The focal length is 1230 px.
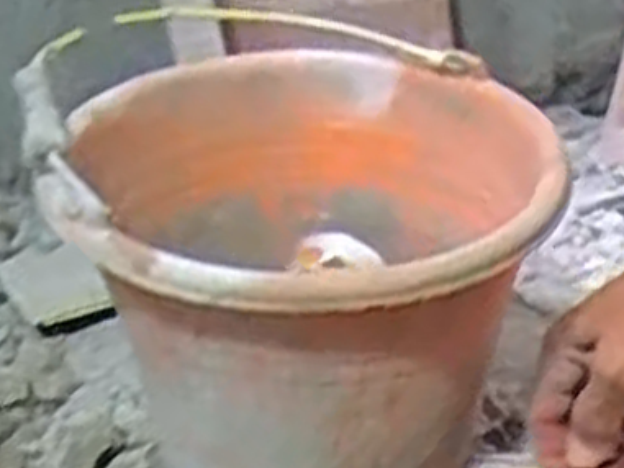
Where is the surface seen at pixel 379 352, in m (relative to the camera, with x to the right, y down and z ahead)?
(0.032, 0.057, 0.588)

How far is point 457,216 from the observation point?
769mm

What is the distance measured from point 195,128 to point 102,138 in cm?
7.6

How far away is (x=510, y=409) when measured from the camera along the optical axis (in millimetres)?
787

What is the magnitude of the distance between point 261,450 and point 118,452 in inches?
6.47

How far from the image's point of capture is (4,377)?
883mm

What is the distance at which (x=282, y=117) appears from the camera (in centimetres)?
81.1

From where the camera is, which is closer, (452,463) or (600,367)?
(600,367)

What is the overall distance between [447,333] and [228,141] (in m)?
0.244

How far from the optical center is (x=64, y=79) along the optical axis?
0.698 meters

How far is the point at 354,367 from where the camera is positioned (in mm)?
588

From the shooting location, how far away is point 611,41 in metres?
1.371

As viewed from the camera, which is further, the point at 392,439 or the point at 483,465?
the point at 483,465

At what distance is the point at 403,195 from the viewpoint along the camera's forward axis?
0.803 m

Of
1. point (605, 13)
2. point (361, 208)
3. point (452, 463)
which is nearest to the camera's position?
point (452, 463)

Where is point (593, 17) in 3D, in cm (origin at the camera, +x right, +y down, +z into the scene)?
(30.8, -23.6, 135.7)

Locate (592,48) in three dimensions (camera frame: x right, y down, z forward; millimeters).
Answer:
(309, -204, 1370)

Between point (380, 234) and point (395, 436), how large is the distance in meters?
0.185

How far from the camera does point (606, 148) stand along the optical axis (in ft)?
3.537

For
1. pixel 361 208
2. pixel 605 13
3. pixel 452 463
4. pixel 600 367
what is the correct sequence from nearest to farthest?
pixel 600 367 → pixel 452 463 → pixel 361 208 → pixel 605 13

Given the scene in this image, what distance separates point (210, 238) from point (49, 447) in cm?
17.2

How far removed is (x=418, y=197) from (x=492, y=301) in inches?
6.92
